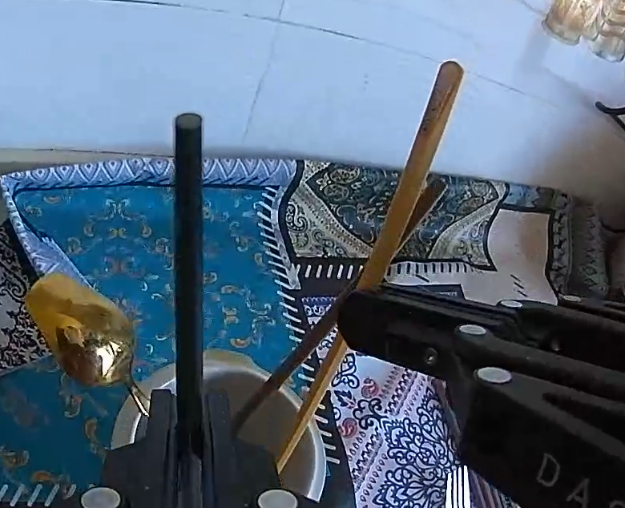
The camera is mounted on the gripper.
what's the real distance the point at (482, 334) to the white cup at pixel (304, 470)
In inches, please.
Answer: around 4.8 in
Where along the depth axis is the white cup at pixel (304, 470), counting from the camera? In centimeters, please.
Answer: around 19.9 cm
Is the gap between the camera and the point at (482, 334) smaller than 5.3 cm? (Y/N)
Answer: N
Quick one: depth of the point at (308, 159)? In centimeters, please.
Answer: around 41.1 cm
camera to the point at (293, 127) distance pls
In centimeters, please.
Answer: around 38.2 cm
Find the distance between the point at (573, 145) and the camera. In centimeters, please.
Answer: around 47.5 cm
